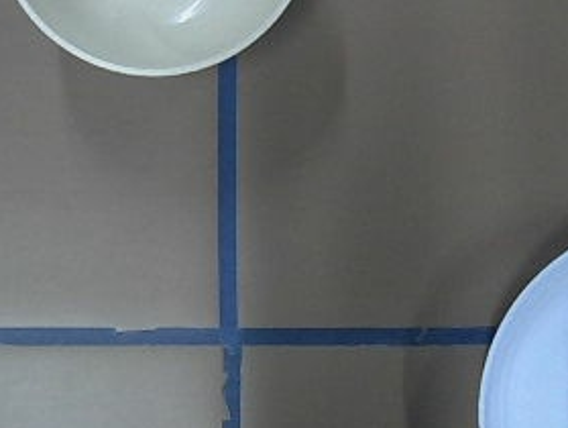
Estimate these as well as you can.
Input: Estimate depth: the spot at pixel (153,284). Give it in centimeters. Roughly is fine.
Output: 51 cm
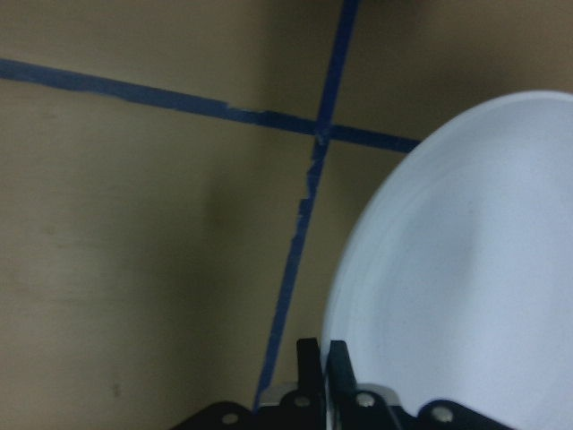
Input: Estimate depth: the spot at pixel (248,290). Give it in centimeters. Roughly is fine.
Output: 27 cm
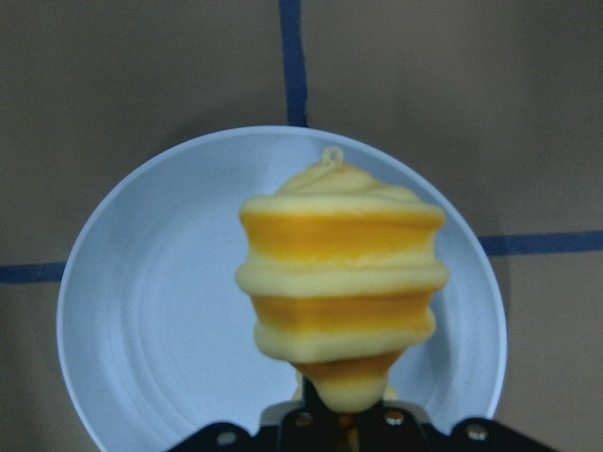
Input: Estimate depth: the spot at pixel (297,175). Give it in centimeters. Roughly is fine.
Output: 14 cm
